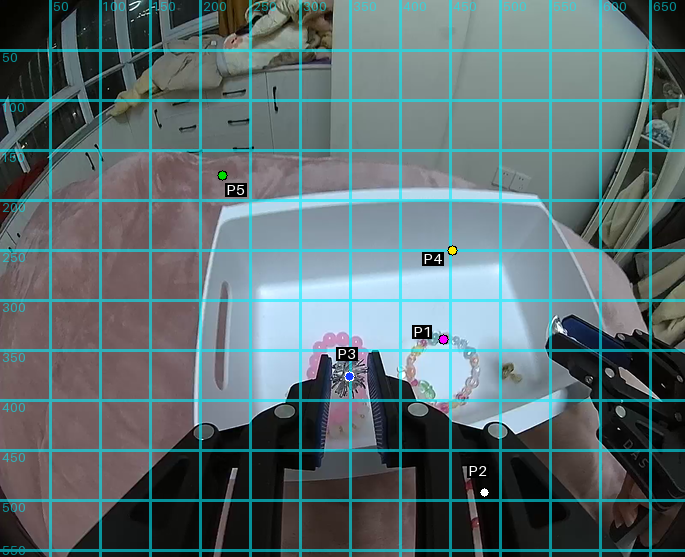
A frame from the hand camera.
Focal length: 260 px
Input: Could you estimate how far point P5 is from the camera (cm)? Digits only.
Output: 35.8
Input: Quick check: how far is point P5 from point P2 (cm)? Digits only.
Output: 45.7
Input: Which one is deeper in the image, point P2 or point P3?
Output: point P3
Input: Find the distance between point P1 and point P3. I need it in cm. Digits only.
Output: 9.5
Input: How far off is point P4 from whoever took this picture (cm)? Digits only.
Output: 24.0
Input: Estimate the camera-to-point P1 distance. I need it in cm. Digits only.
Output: 23.3
